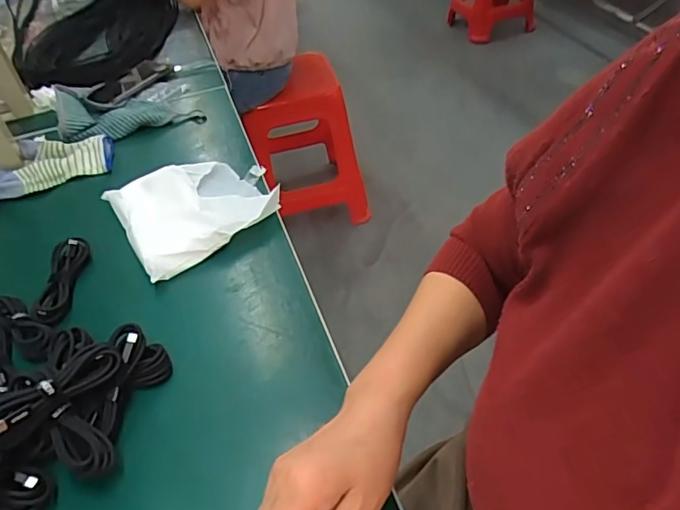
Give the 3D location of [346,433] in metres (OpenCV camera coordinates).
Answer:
(0.004, 0.111, 0.316)

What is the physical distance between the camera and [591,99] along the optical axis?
0.817 ft

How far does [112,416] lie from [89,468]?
48 millimetres

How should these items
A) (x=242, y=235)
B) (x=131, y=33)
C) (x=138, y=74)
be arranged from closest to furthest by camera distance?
(x=242, y=235) < (x=138, y=74) < (x=131, y=33)

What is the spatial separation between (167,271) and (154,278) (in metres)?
0.015

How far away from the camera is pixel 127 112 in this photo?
80.0 centimetres

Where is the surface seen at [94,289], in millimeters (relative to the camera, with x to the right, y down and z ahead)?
(-268, 38, 551)

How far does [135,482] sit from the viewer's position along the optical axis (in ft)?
1.355

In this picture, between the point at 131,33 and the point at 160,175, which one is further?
the point at 131,33

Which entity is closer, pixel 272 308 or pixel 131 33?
pixel 272 308

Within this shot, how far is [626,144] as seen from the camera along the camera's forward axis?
23.1 centimetres

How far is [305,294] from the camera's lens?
507mm

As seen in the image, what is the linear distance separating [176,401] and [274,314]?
0.393 ft

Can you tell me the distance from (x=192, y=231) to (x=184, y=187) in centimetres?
10.9

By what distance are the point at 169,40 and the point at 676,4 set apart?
2.128 meters

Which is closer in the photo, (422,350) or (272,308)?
(422,350)

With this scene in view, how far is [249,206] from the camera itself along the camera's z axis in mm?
610

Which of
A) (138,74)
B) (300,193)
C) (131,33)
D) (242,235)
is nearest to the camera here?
(242,235)

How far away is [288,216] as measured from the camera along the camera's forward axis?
5.282 ft

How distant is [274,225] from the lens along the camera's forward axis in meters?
0.609

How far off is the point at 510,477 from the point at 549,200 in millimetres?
136

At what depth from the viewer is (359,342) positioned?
55.25 inches

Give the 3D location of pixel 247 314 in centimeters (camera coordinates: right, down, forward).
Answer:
(-9.3, 6.0, 50.9)
